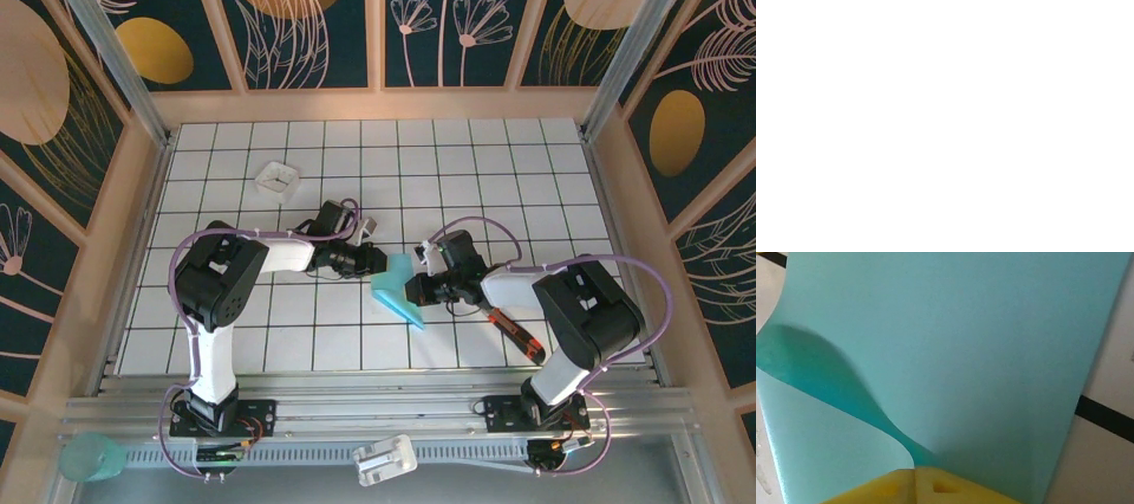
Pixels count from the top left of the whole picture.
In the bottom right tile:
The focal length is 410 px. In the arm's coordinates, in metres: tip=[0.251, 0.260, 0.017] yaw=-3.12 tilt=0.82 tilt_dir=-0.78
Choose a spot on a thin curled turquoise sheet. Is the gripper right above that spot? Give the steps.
Thin curled turquoise sheet: pixel (989, 274)
Going straight down, the gripper lands at: (932, 483)
Gap right in the image ≈ 0.018 m
Gap up in the image ≈ 0.049 m
Image right, in the arm's axes = (cos(yaw), sin(yaw)) = (cos(-3.12), sin(-3.12)) = (-1.000, -0.022)
Image up, in the arm's axes = (-sin(yaw), cos(yaw)) = (0.022, -1.000)
Move = gap right × image right + gap up × image up = 0.018 × (-1.000, -0.022) + 0.049 × (0.022, -1.000) = (-0.017, -0.049) m
Target = tip + move = (0.251, 0.260) + (-0.017, -0.049) = (0.234, 0.211) m
Length of the move = √((-0.017)² + (-0.049)²) = 0.052 m
Lined up (within 0.02 m)? 0.052 ≥ 0.02, so no
